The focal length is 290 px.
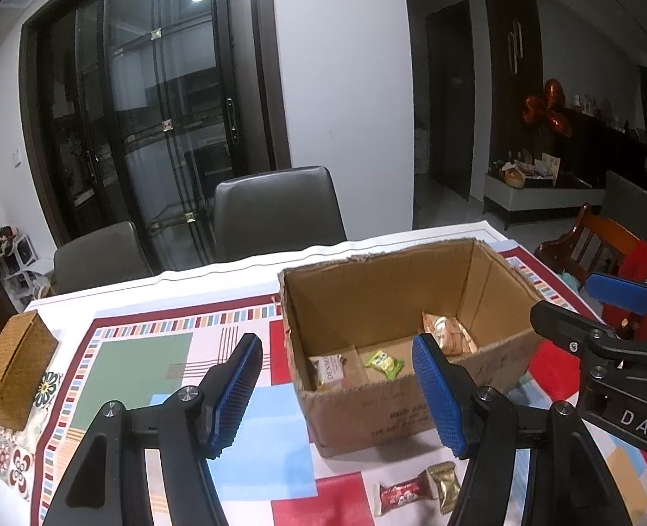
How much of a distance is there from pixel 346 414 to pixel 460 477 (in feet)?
0.531

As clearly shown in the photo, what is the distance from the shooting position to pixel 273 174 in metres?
0.818

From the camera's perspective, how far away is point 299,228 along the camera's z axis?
840 mm

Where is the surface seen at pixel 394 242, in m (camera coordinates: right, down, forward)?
(0.155, -0.046, 0.612)

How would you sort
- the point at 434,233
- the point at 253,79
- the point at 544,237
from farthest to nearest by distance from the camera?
the point at 544,237
the point at 253,79
the point at 434,233

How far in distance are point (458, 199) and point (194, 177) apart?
8.026 ft

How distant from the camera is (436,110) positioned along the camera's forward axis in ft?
9.126

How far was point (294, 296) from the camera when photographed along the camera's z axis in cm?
29.9

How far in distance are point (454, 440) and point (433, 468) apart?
0.755 feet

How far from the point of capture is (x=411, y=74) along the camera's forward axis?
3.416 ft

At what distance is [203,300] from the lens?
505 millimetres

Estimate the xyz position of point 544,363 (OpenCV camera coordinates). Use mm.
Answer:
(306, 140, 290)

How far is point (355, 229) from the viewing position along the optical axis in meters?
1.432

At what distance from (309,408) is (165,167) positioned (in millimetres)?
1450

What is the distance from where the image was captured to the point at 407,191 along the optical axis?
1360 millimetres

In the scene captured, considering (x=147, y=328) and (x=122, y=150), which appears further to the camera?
(x=122, y=150)

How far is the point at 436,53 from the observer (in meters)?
2.360

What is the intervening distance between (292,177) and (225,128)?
2.077 feet

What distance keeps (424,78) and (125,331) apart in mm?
3602

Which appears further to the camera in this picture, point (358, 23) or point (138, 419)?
point (358, 23)

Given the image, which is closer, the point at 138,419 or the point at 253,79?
the point at 138,419

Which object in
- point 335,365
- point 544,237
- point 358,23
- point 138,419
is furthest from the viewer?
point 544,237

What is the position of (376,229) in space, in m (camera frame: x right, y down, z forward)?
(0.273, -0.173, 1.453)
